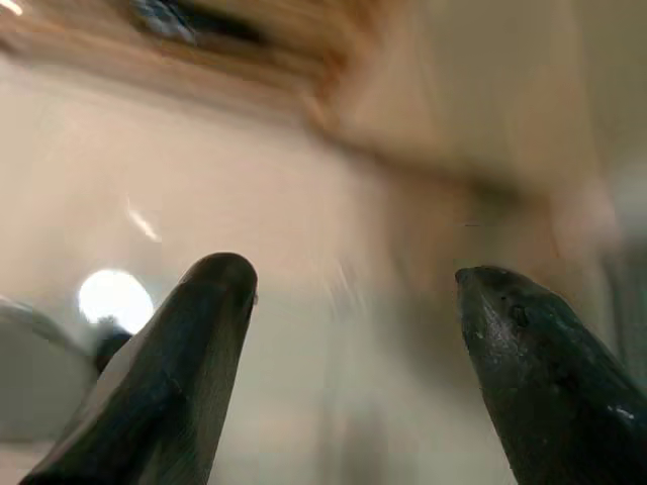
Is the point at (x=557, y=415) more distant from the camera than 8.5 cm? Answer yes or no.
no
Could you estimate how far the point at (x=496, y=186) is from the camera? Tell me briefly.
About 85.7 cm.
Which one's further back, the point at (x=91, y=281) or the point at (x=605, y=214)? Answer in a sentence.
The point at (x=605, y=214) is farther.
